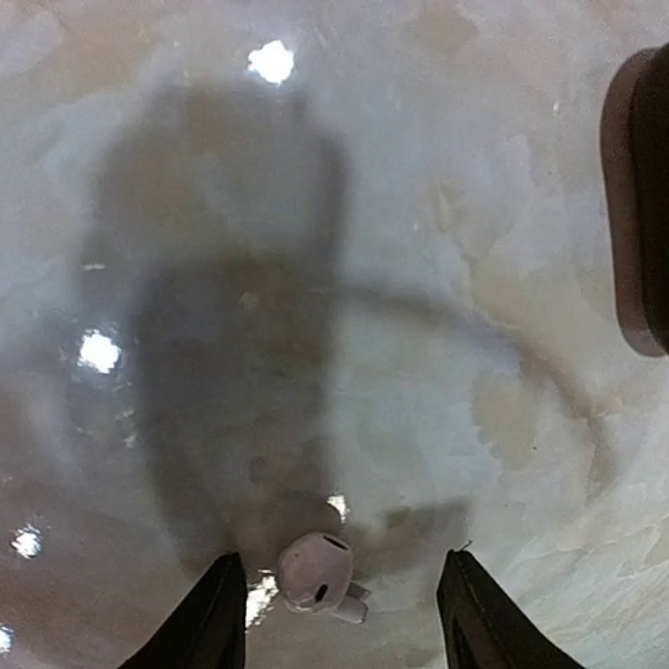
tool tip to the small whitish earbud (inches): 0.5
